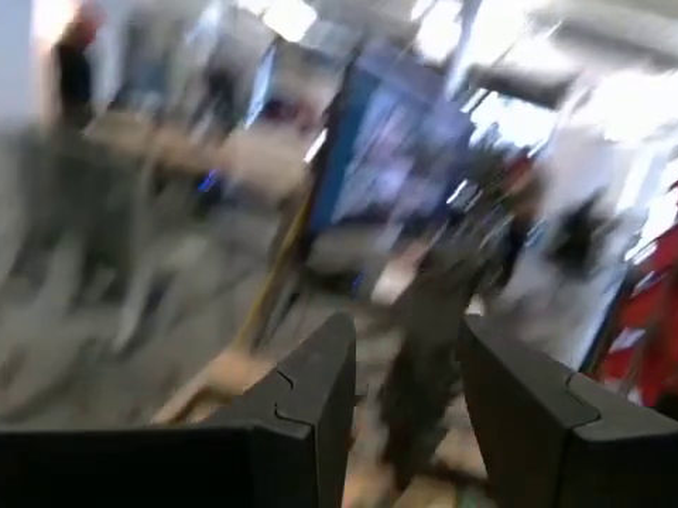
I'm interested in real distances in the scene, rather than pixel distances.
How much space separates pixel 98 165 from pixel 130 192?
0.446ft

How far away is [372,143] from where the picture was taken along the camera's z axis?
1.087m

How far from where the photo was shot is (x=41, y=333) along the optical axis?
233.9 cm

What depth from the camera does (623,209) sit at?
361.2 centimetres

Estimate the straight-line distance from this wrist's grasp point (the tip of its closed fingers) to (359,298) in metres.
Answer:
1.039

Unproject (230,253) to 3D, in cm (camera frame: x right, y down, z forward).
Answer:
(-77.4, -0.4, 336.4)

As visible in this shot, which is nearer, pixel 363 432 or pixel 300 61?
pixel 363 432

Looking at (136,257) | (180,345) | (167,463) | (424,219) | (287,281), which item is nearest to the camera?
(167,463)

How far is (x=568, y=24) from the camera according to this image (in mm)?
3532

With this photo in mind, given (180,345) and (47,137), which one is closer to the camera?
(47,137)

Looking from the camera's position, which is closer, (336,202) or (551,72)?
(336,202)

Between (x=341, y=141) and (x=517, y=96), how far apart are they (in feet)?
10.529

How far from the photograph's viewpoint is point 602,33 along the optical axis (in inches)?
137.41

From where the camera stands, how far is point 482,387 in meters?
0.088

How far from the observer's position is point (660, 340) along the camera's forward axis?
84.23 inches

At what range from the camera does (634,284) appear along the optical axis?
259.1 cm

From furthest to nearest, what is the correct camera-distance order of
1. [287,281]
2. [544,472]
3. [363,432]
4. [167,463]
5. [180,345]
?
[180,345] > [287,281] > [363,432] > [544,472] > [167,463]

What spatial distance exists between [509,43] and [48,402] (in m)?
3.816

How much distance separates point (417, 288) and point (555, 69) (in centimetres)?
388.8

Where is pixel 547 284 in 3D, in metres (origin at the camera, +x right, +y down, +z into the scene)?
(1.718, 0.251, 3.647)

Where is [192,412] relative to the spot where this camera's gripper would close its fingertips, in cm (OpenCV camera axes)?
(-26.8, 25.3, 69.0)

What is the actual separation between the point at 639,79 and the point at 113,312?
3986 mm

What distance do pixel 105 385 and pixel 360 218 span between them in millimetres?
1601

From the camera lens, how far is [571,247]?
11.951 ft

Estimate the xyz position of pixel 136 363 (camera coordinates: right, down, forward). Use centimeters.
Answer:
(-100.1, 54.3, 232.4)

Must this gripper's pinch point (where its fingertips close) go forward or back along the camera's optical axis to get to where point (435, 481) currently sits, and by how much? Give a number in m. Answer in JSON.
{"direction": "forward", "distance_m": 0.663}

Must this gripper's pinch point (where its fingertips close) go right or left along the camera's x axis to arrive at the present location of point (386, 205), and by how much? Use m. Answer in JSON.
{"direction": "right", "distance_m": 0.113}
